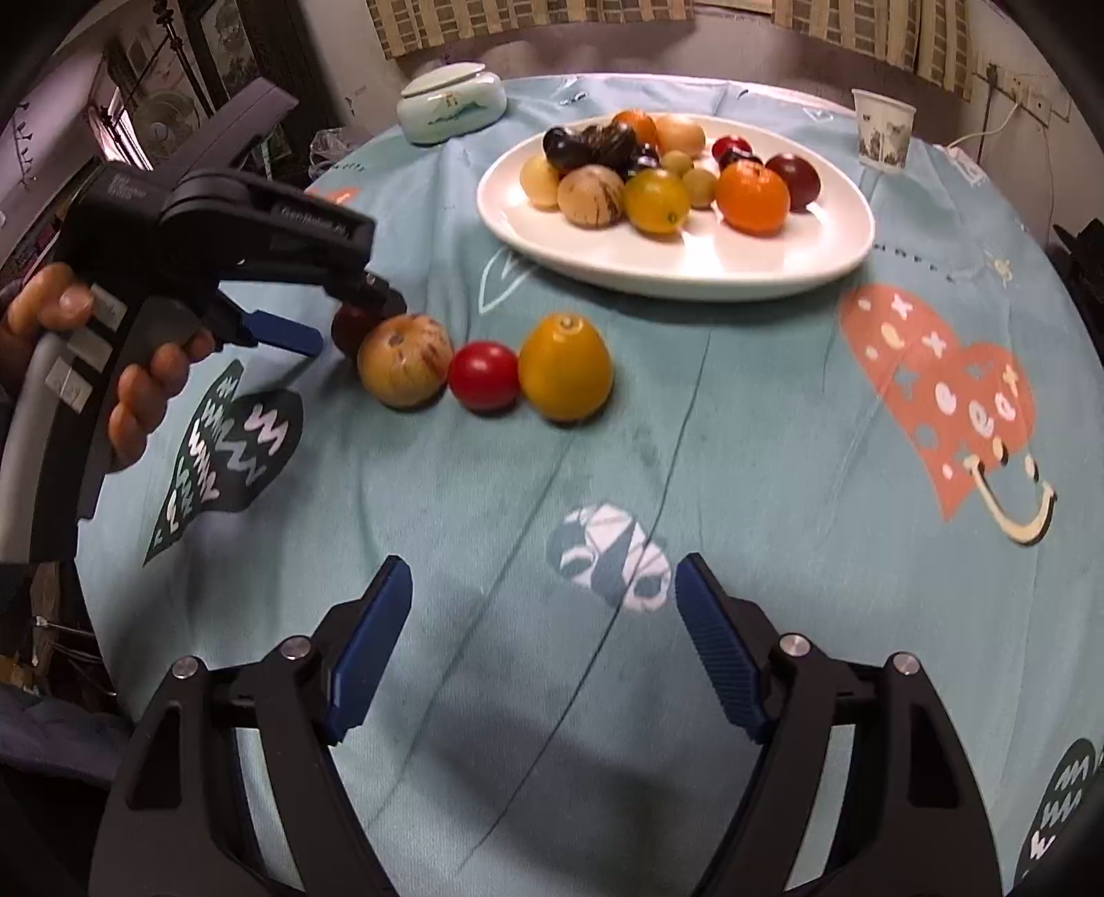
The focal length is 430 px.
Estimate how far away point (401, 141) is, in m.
0.417
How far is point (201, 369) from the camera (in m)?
0.259
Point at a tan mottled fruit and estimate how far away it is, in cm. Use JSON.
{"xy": [405, 358], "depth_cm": 17.4}
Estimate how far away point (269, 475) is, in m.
0.188
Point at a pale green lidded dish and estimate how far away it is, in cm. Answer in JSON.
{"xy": [451, 103], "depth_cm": 34.3}
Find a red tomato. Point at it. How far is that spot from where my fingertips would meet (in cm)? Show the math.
Where the fingertips would meet: pixel (550, 567), depth ≈ 12.9 cm
Red tomato: pixel (482, 374), depth ≈ 16.6 cm
Forward = object depth - fingertip depth = 16.6 - 12.9 = 3.7 cm
Right of the fingertips ≈ -2.7 cm
Down from the fingertips ≈ -6.7 cm
Total distance = √(forward² + right² + down²) = √(3.7² + (-2.7)² + (-6.7)²) = 8.1 cm
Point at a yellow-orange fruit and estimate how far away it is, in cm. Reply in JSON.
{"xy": [564, 365], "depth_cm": 15.0}
